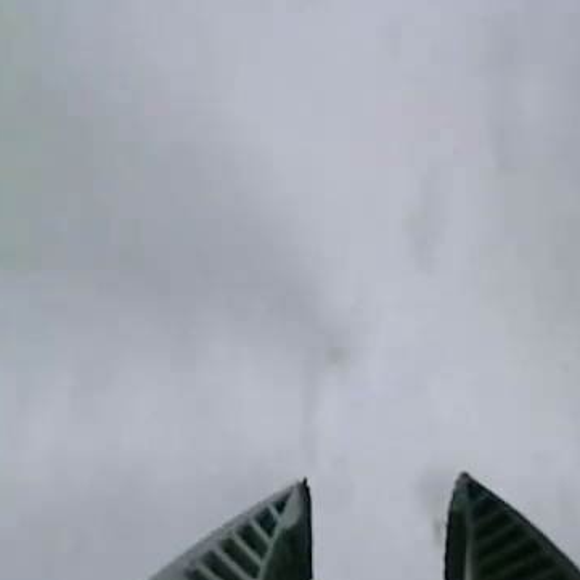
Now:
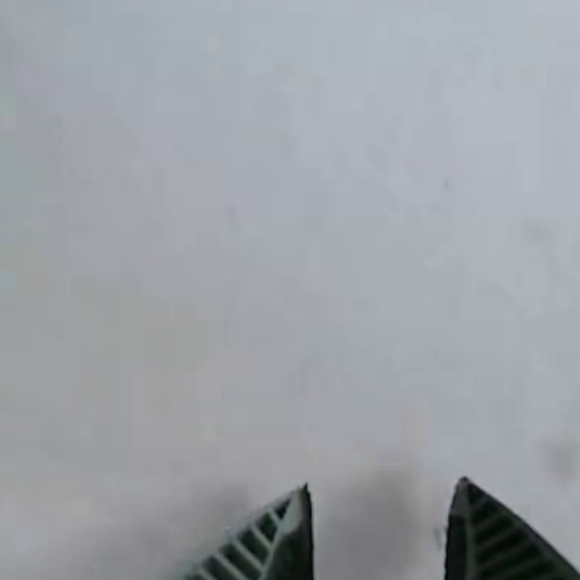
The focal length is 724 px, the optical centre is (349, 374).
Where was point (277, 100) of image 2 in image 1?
out of view
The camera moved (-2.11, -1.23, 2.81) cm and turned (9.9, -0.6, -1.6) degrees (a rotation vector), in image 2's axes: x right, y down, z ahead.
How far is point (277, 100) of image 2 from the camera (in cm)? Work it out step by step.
Same point in image 1: out of view, so can't triangulate
Estimated depth ~ 16.5 cm
